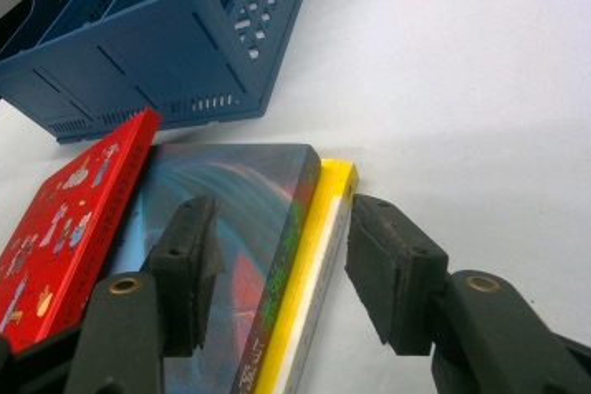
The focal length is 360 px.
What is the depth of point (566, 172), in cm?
14.5
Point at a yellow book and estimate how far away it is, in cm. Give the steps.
Pixel: (330, 204)
Edge pixels: (290, 275), (326, 286)
Size in the image = √((326 - 290)² + (286 - 275)²) = 38 px
Real size ≈ 1.7 cm
Distance from the camera = focal length · real size / size in the image = 360 · 1.7 / 38 = 16.1 cm
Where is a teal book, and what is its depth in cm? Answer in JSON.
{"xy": [257, 177], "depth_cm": 17.5}
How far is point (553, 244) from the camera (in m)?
0.135
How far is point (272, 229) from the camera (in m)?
0.157
